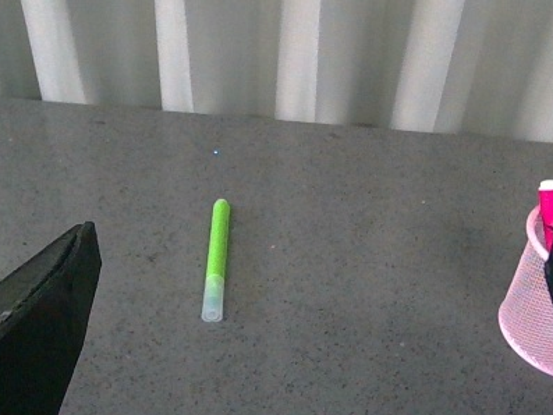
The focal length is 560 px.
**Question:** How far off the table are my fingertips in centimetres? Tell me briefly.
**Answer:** I'd estimate 27.4 centimetres.

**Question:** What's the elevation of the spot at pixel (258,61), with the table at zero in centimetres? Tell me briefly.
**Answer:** Its height is 6.4 centimetres.

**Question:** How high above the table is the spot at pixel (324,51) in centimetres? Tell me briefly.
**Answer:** It's 10.4 centimetres up.

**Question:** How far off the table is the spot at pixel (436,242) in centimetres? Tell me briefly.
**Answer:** Its height is 0.0 centimetres.

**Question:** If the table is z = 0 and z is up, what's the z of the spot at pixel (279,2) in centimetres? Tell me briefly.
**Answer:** It's 14.7 centimetres up.

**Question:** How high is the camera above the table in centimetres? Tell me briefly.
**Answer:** It's 34.4 centimetres up.

